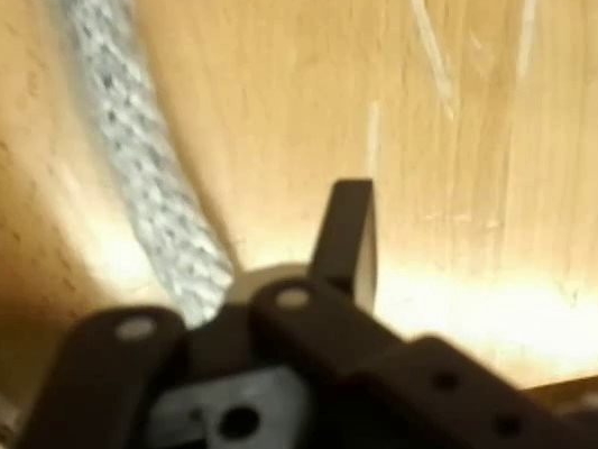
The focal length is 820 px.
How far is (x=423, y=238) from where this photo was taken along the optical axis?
0.871ft

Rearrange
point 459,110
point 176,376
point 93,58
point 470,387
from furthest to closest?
1. point 459,110
2. point 93,58
3. point 176,376
4. point 470,387

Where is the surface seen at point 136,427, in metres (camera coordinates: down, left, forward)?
(0.022, 0.017, 0.095)

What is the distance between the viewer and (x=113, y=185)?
24.1 centimetres

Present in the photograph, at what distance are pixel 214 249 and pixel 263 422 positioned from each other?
0.135 m

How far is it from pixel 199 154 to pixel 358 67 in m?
0.051

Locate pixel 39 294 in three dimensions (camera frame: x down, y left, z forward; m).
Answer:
(0.019, 0.071, 0.254)

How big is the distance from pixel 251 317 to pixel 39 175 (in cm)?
13.9

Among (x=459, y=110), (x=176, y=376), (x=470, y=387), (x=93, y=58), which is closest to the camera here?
(x=470, y=387)

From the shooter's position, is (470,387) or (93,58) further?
(93,58)

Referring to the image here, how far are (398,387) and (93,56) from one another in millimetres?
159

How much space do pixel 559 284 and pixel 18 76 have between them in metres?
0.182

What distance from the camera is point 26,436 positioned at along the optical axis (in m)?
0.095

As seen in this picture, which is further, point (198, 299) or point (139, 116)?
point (198, 299)

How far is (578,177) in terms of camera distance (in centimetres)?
26.3

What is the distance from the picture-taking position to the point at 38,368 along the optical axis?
10.49 inches

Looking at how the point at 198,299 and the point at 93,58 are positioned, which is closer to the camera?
the point at 93,58

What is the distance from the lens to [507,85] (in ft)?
0.798

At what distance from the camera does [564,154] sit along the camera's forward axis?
258 mm

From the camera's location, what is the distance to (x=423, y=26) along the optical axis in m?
0.230

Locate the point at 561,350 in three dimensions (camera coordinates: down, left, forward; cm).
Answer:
(4.8, -9.8, 29.9)

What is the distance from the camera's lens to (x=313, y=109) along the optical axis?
238 mm

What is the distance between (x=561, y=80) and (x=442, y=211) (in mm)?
56
